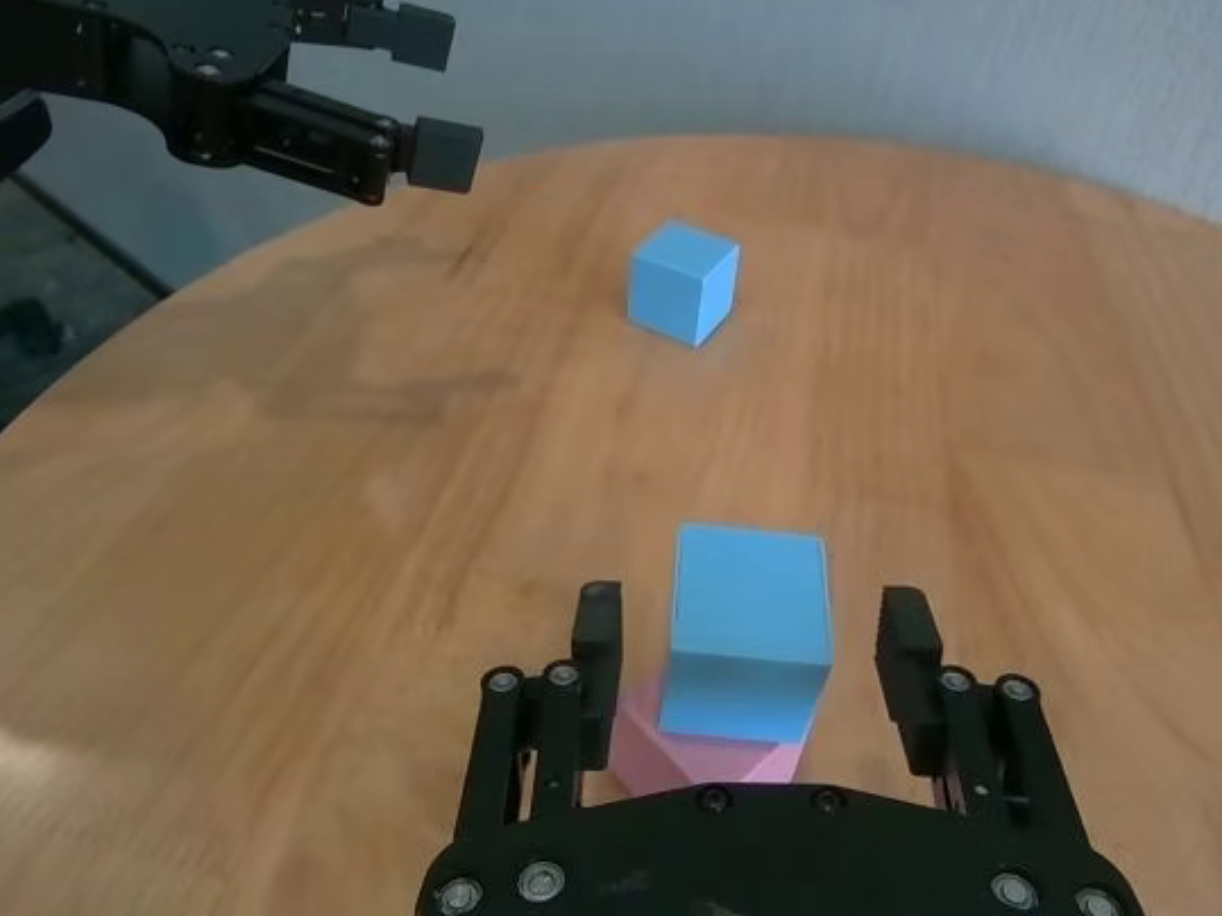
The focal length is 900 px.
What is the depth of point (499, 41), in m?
0.726
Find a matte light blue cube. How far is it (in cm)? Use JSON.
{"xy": [751, 638], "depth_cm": 16.0}
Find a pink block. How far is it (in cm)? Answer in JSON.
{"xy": [651, 762], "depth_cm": 18.3}
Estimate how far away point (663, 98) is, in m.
0.649
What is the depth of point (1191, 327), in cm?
37.7
